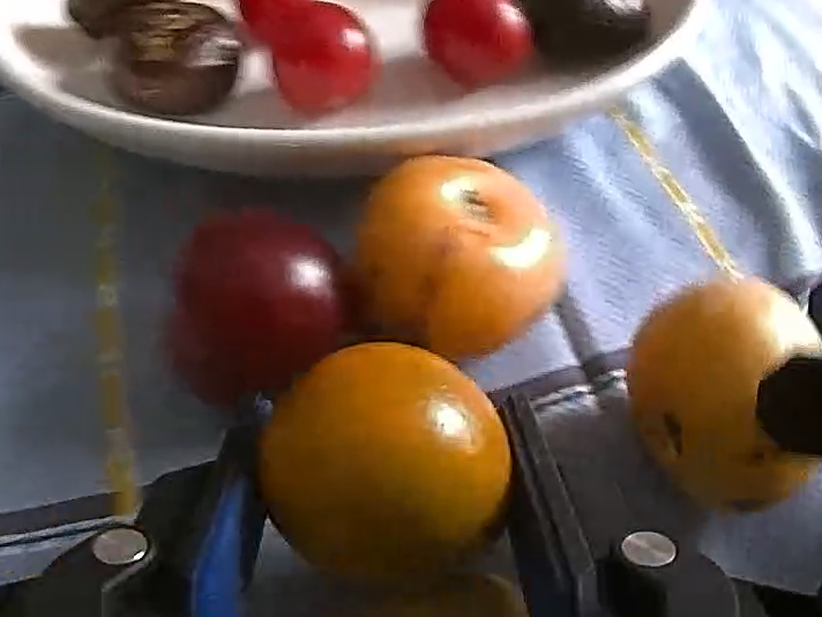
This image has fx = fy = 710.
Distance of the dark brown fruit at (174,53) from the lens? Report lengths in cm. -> It's 18.3cm away.
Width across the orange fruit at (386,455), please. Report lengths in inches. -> About 1.4in across.
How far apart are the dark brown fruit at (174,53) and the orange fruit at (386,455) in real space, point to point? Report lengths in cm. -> That's roughly 13.5cm.
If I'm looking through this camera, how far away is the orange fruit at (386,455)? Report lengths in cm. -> The orange fruit at (386,455) sits about 9.0cm away.
